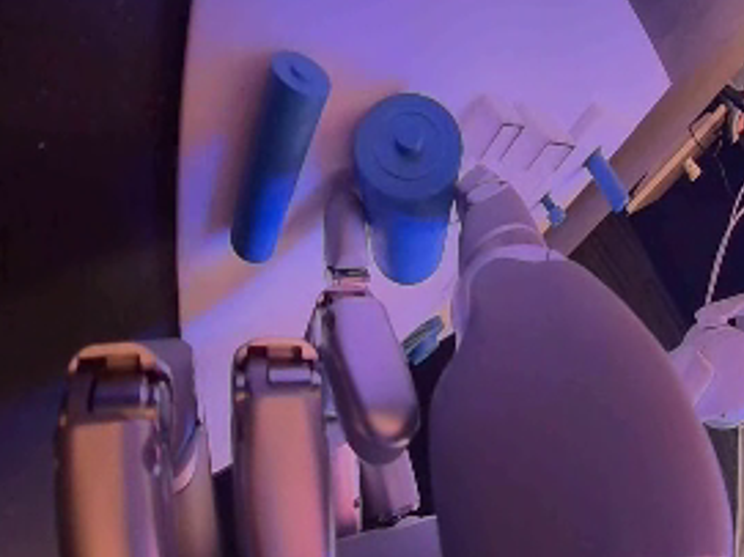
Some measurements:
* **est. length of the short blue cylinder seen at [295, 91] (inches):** 1.9
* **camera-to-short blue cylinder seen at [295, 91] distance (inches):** 2.8
